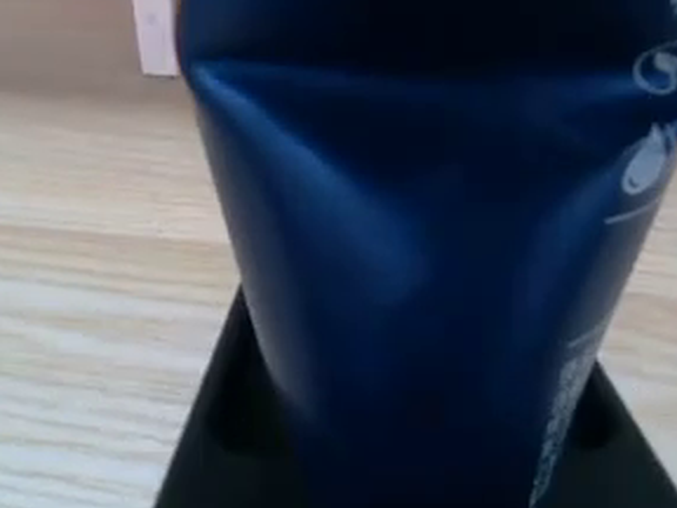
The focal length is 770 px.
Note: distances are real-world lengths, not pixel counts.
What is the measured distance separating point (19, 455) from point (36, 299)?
0.06m

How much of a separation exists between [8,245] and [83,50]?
0.521 feet

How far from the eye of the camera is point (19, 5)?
16.55 inches

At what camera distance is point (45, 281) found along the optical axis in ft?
0.79

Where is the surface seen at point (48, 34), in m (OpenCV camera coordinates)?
(-0.149, -0.112, 0.395)

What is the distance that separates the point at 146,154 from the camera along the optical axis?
0.30 metres

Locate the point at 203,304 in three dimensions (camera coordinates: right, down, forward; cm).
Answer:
(-4.0, 1.5, 23.1)

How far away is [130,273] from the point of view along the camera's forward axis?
0.24 metres

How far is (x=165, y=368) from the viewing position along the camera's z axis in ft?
0.69

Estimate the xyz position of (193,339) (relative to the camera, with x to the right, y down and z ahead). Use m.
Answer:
(-0.041, 0.024, 0.219)

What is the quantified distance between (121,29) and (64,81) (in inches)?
2.26

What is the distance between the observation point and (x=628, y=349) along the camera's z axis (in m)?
0.22

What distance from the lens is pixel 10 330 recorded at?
0.729 ft

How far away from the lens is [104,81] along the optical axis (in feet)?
1.17

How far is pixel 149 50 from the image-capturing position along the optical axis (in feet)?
1.14

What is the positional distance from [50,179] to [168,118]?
0.06 metres
